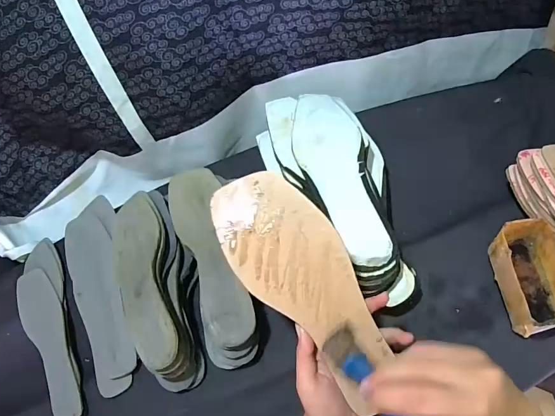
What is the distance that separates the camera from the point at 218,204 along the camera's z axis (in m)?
0.334

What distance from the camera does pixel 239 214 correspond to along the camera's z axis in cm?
33.0

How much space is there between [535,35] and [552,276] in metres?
0.716

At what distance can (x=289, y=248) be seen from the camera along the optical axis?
12.75 inches

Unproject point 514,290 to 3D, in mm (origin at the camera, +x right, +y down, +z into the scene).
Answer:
(249, 84, 352)

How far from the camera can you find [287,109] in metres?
0.517

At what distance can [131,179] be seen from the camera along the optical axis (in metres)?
0.756

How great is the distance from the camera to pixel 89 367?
469 mm

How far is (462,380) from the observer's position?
18.0cm

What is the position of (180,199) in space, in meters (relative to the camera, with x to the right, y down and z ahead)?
(-0.128, -0.013, 0.504)

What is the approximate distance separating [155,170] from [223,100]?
18.8 cm

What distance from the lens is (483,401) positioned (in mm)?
171

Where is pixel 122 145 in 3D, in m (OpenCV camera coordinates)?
(-0.282, -0.118, 0.660)

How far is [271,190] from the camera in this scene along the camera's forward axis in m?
0.335

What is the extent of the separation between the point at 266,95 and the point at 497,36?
1.825ft

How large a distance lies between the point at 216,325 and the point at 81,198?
1.647 feet

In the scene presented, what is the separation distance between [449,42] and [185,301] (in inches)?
29.06
